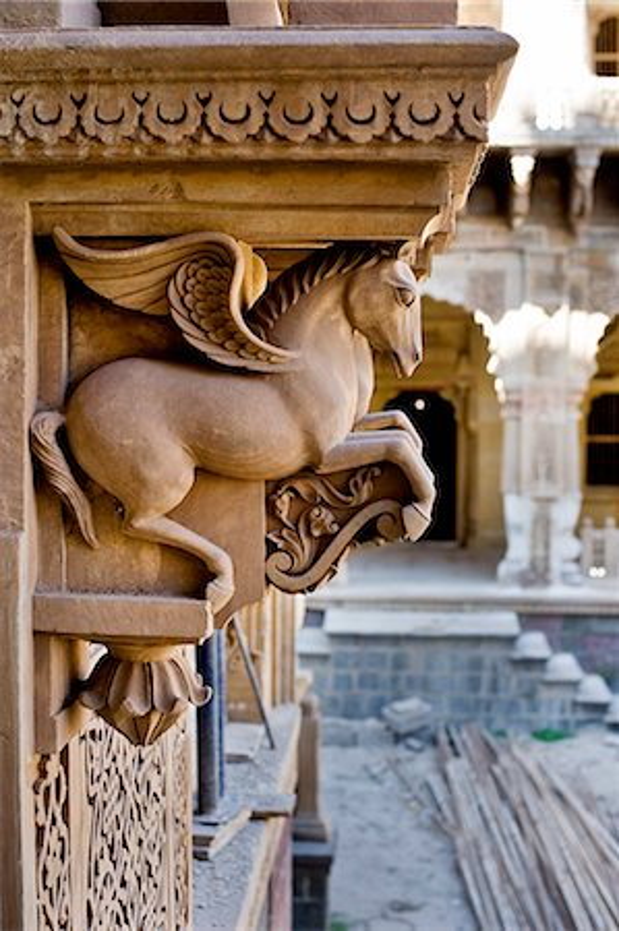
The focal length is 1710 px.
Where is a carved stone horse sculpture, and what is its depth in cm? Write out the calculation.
Position in the image: (247, 387)
Edge pixels: (36, 449), (417, 321)
Apparent span = √((417 − 36)² + (449 − 321)²) = 402 px
Actual span ≈ 102.9 cm
Distance = focal length × actual span / apparent span = 1710 × 102.9 / 402 = 437.7 cm
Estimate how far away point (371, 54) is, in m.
4.263
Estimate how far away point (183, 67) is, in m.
4.292
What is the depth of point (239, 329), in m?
4.355
